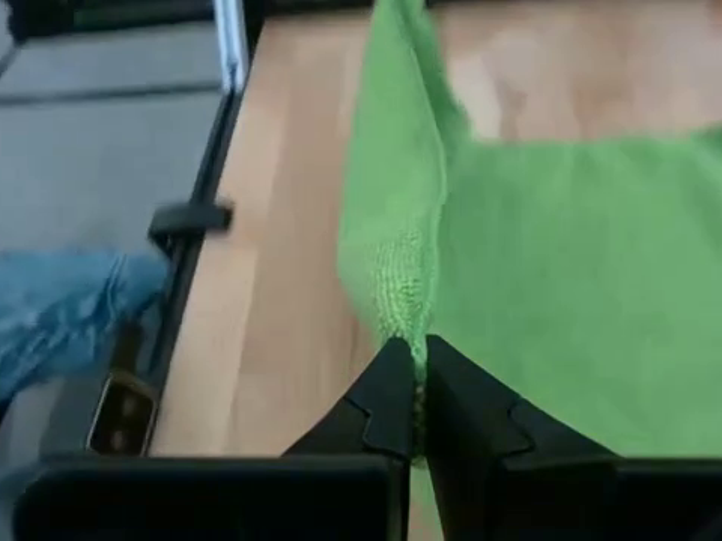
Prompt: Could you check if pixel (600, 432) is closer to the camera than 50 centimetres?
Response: Yes.

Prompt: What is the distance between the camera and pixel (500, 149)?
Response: About 36.1 centimetres.

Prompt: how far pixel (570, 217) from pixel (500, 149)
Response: About 7.7 centimetres.

